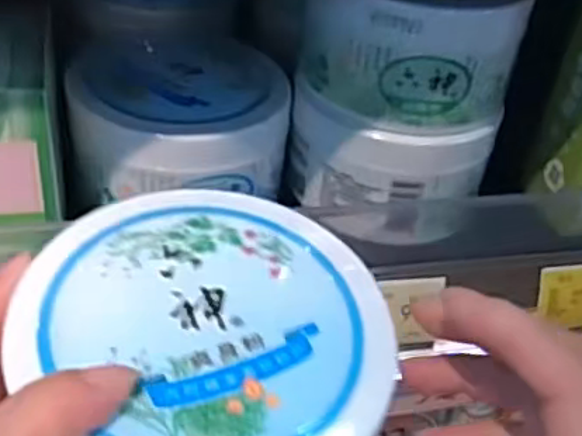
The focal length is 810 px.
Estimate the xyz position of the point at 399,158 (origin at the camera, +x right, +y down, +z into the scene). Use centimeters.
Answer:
(4.7, -2.5, 34.7)

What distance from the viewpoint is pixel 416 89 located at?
324mm

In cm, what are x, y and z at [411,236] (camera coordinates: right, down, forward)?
(5.5, 0.9, 36.5)

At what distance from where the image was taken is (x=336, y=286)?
0.21 m

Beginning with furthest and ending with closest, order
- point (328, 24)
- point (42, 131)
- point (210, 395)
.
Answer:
1. point (328, 24)
2. point (42, 131)
3. point (210, 395)

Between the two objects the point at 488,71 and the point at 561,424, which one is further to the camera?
the point at 488,71

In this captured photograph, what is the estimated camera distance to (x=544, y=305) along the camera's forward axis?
38.7 centimetres

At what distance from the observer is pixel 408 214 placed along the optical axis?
0.36m

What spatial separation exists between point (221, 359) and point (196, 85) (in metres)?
0.18

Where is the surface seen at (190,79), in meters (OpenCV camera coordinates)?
(-0.043, -0.059, 0.352)

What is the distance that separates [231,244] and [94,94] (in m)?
0.15

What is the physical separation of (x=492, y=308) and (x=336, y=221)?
0.16m

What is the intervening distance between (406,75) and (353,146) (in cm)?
4.2

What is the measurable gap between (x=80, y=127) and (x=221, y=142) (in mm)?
60

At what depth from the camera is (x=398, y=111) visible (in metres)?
0.33

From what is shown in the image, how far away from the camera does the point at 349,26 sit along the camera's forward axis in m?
0.32

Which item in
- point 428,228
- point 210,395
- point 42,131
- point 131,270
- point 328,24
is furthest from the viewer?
point 428,228

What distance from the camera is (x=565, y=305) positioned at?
39.0 centimetres

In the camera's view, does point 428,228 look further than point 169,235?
Yes

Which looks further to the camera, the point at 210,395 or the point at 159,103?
the point at 159,103

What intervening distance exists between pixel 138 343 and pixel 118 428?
0.02m

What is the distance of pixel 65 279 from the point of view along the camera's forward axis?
202mm

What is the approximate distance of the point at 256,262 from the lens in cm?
21.5
